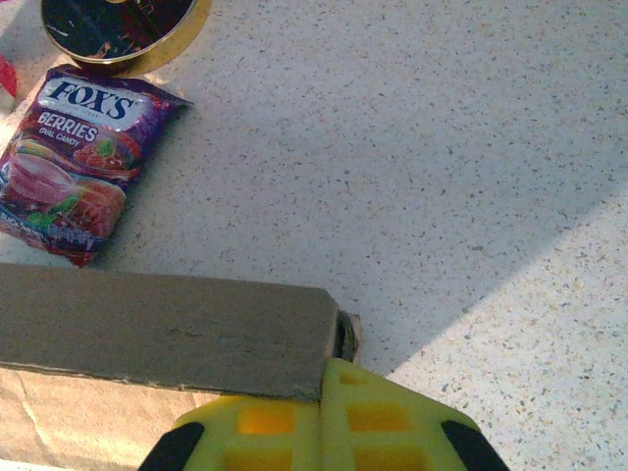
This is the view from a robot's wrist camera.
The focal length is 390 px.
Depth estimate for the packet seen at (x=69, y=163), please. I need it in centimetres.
28.4
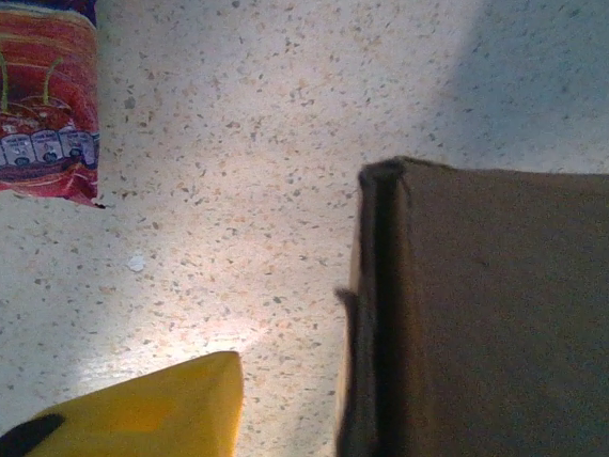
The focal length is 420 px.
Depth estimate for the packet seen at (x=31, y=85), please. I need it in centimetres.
13.7
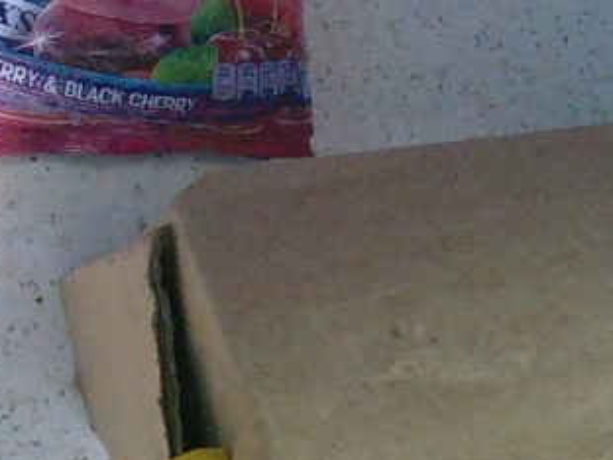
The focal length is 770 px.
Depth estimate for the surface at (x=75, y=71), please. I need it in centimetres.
21.2
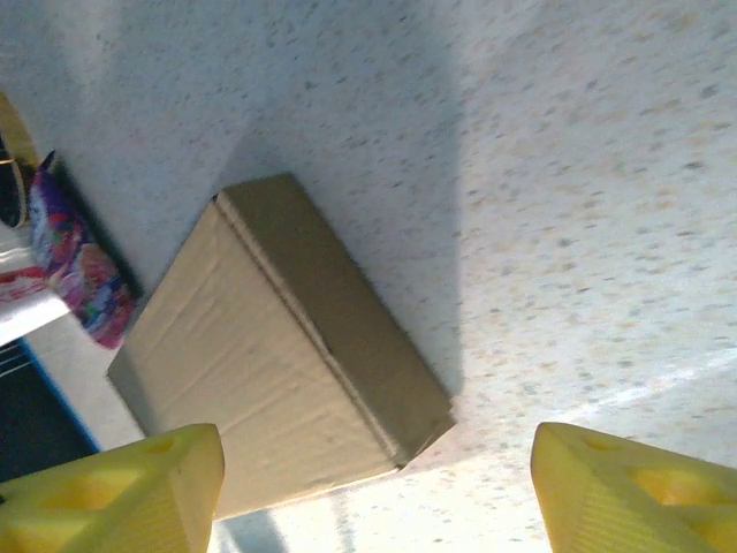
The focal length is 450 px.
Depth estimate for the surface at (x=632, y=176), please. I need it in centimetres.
16.1
